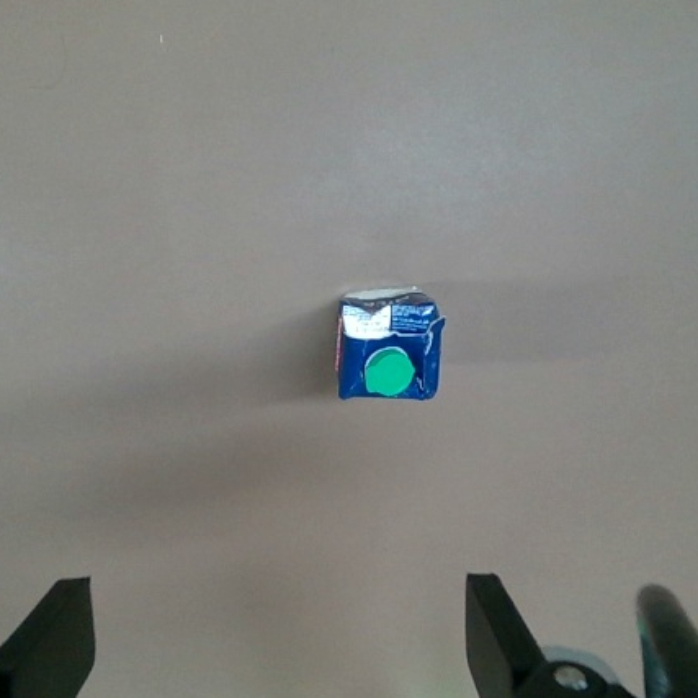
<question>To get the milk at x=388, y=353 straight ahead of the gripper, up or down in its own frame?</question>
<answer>up</answer>
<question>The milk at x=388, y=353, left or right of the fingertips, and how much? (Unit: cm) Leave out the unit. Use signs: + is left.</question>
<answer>-5.8</answer>
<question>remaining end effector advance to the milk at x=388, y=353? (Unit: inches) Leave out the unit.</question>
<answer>10.4</answer>
